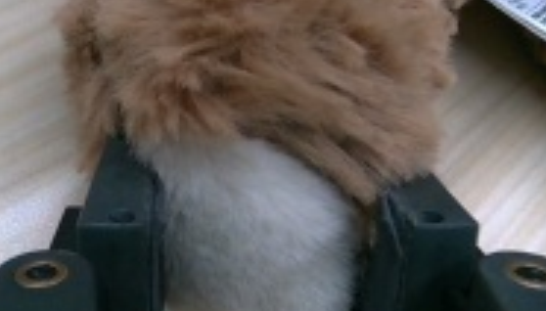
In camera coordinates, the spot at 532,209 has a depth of 15.7 centimetres.
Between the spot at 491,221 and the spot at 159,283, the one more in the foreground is the spot at 159,283.
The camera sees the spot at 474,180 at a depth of 15.7 centimetres.
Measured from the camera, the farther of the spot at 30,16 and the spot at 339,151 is the spot at 30,16.
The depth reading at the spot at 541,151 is 17.0 centimetres.
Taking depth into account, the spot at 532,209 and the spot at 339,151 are 9.3 centimetres apart.
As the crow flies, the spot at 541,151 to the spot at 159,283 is 12.4 centimetres.
